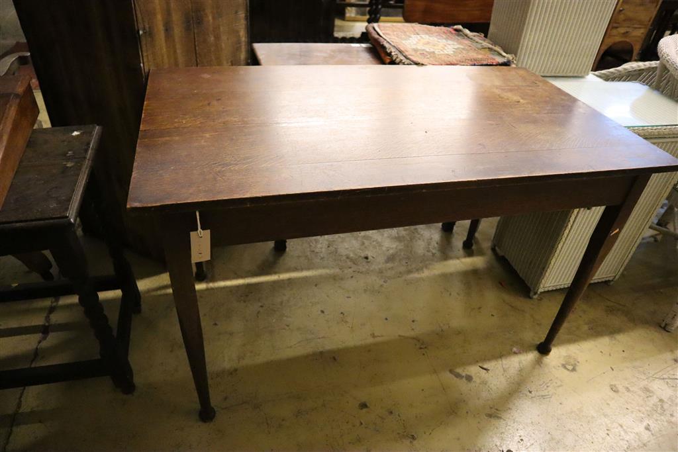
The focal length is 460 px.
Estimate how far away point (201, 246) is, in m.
0.97
